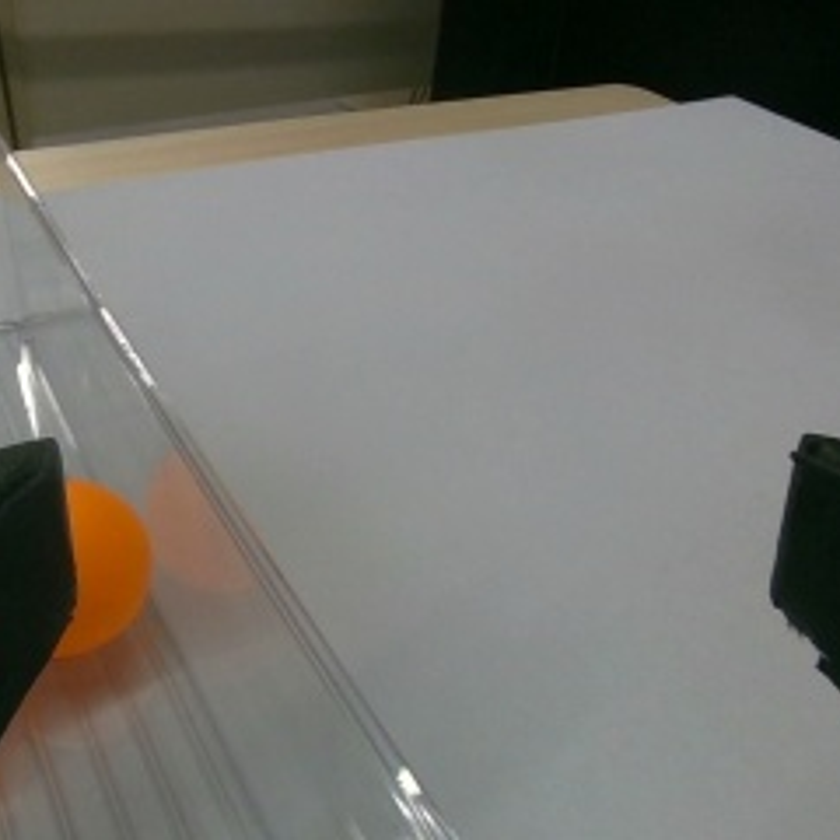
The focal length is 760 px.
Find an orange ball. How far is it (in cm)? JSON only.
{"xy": [106, 533], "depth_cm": 16.9}
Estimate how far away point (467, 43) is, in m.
1.389
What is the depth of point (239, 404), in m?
0.264
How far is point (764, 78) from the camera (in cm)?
98.7
